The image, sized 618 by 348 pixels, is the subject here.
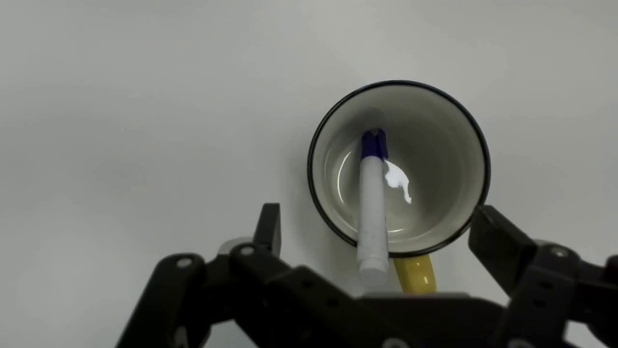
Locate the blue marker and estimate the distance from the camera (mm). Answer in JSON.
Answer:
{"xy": [372, 208], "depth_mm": 186}

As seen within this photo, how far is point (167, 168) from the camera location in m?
0.29

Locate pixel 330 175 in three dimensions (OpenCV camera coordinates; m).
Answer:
(0.014, 0.000, 0.255)

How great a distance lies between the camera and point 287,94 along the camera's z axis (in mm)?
286

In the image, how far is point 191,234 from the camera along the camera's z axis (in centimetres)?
27.9

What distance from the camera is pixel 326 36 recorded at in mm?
289

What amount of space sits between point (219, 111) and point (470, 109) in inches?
7.78

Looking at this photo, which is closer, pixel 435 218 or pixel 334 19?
pixel 435 218

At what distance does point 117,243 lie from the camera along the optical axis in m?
0.28

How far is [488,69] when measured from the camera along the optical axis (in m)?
0.27

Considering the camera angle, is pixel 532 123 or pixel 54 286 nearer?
pixel 532 123

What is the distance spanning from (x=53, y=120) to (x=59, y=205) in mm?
75

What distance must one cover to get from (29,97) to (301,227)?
0.27 meters

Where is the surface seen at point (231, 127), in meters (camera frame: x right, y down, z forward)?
(-0.065, -0.039, 0.288)

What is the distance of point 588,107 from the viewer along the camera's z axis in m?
0.26

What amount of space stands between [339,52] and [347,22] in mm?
27

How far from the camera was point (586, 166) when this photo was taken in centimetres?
25.5

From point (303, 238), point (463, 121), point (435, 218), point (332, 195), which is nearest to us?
point (463, 121)
